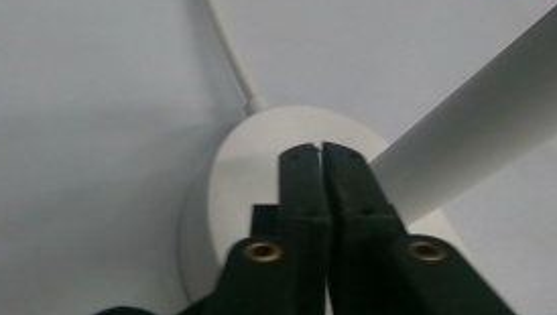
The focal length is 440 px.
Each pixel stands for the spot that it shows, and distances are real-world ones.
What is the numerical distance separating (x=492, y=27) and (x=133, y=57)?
13.07 inches

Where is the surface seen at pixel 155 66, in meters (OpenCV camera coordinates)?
(-0.052, -0.039, 0.187)

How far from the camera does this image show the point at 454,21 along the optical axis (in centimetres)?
35.7

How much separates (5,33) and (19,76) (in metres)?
0.020

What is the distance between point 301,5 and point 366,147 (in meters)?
0.127

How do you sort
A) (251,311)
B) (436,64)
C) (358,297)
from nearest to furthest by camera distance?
(251,311) → (358,297) → (436,64)

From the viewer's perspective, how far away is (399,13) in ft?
1.043

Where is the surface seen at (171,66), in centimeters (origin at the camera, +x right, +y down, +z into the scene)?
(-4.6, -4.0, 19.1)

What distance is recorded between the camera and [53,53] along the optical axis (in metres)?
0.167

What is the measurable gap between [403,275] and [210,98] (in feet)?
0.467

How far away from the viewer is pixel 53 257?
0.131m

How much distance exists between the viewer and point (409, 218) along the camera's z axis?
111 millimetres

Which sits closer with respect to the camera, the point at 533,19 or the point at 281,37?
the point at 281,37

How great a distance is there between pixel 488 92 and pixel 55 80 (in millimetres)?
144

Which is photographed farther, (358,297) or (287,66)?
(287,66)

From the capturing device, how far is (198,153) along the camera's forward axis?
6.84 inches

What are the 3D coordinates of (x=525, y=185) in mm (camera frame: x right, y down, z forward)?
(156, 18, 279)

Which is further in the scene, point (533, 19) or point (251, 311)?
point (533, 19)

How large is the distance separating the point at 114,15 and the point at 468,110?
155 millimetres

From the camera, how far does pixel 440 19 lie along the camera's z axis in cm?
34.4

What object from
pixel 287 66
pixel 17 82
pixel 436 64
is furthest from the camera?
pixel 436 64

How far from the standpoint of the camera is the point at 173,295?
5.55 inches

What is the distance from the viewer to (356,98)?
0.797ft
